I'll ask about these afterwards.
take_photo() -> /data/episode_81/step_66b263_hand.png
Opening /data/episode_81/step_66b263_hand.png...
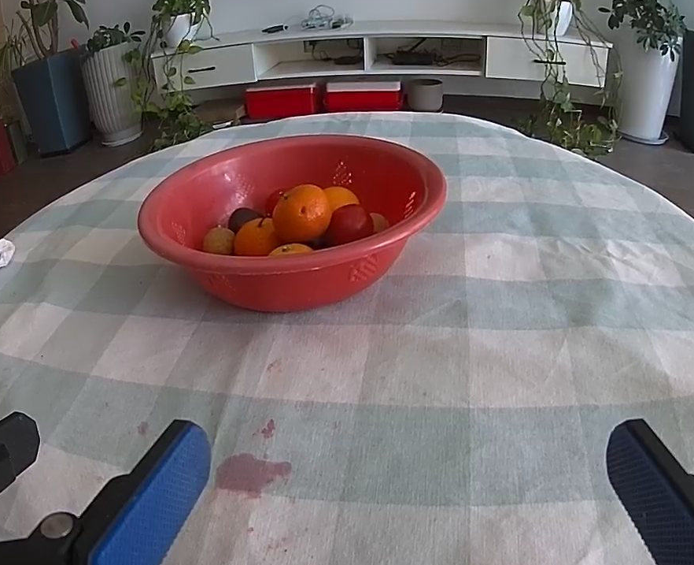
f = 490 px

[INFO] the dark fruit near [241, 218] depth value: 33.8 cm
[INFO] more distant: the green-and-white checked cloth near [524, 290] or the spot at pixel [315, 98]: the spot at pixel [315, 98]
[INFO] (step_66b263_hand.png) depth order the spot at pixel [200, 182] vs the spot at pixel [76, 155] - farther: the spot at pixel [76, 155]
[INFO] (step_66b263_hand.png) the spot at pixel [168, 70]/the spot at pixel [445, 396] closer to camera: the spot at pixel [445, 396]
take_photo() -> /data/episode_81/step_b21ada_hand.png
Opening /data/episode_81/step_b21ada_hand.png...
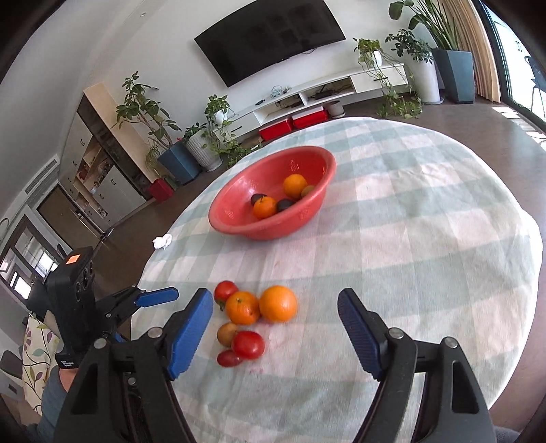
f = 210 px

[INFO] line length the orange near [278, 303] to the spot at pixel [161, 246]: 35.8 cm
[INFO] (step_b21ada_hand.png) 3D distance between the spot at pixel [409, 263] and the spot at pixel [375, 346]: 13.6 cm
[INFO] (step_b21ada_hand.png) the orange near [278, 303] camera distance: 18.3 cm
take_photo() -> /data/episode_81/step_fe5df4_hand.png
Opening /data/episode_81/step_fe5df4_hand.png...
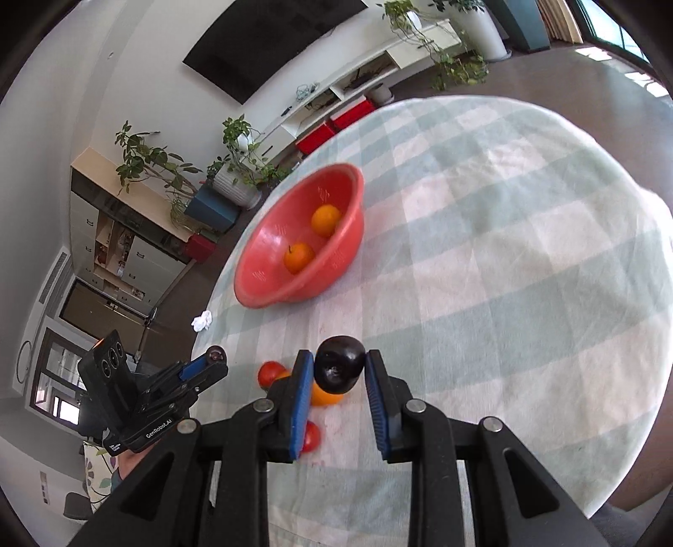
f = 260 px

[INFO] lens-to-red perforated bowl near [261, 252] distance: 33.9 cm
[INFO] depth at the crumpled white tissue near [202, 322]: 44.4 cm
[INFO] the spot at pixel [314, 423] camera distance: 20.4 cm
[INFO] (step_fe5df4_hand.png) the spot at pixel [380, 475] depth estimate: 14.5 cm
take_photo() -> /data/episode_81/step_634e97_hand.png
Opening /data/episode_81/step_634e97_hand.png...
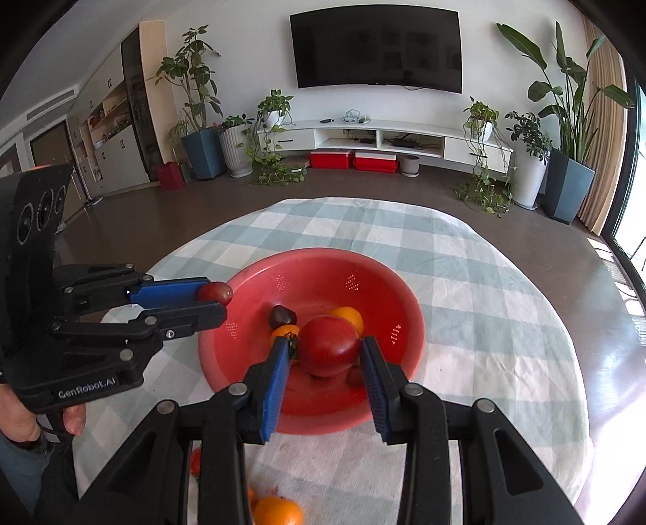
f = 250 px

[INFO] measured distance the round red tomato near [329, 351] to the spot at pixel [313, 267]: 17.4 cm
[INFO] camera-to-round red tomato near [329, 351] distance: 10.8 cm
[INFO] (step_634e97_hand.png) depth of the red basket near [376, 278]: 24.7 cm
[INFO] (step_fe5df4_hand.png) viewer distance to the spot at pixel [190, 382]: 21.1 cm
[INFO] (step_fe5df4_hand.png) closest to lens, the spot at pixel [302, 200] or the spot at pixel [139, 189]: the spot at pixel [302, 200]
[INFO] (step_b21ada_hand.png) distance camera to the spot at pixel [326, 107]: 173.5 cm
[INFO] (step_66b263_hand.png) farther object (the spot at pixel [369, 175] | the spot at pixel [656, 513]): the spot at pixel [369, 175]
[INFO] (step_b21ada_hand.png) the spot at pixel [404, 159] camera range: 26.5 cm
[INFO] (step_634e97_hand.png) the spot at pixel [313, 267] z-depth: 27.6 cm
